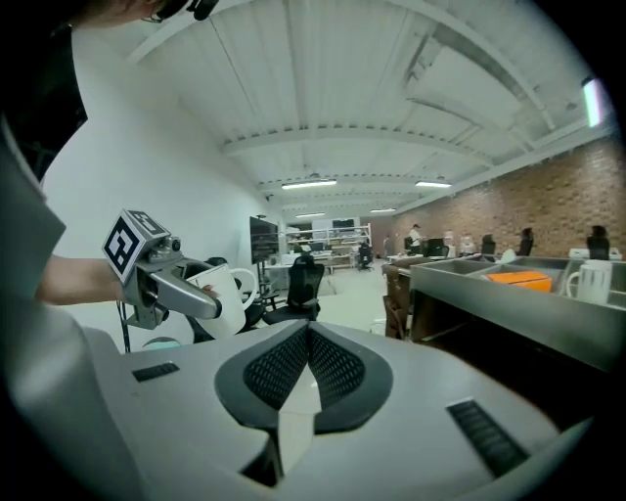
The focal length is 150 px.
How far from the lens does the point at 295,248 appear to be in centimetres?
376.2

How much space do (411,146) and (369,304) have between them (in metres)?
3.062

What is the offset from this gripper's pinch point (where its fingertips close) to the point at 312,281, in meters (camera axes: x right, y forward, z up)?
(0.042, 1.641, -0.339)

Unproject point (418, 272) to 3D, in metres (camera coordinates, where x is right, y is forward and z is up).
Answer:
(0.352, 0.414, -0.077)

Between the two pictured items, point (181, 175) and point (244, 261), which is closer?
point (181, 175)

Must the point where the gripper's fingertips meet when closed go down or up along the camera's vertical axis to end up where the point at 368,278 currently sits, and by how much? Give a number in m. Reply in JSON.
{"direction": "down", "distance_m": 0.798}

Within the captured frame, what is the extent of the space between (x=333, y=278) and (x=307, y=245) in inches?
50.59

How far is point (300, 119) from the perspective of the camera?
1.624m

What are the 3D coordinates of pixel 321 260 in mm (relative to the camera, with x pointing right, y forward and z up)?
(376, 4725, -390)

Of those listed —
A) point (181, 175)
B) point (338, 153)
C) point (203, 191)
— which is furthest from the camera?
point (338, 153)

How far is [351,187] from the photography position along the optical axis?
13.280 ft

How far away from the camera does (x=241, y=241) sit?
2557mm

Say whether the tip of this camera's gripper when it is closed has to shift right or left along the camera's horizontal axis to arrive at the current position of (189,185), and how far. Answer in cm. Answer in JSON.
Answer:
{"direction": "left", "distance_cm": 129.1}

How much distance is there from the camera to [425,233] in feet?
13.381

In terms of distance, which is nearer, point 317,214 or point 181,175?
point 181,175

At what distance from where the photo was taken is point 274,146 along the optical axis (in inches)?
75.75

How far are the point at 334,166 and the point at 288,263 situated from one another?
2453mm

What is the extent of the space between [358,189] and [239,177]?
3.311 meters

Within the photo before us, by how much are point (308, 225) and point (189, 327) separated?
4076 mm

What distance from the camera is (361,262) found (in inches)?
185.66

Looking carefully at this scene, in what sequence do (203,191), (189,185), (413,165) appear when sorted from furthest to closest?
(413,165) > (203,191) > (189,185)

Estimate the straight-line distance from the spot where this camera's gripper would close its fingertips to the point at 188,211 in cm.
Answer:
178.3

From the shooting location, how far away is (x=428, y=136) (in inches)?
69.16

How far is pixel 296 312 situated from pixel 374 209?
14.221 ft

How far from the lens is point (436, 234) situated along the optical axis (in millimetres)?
3757

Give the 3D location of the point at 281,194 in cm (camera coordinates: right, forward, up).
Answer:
(-84.1, 419.6, 161.5)

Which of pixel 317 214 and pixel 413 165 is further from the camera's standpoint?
pixel 317 214
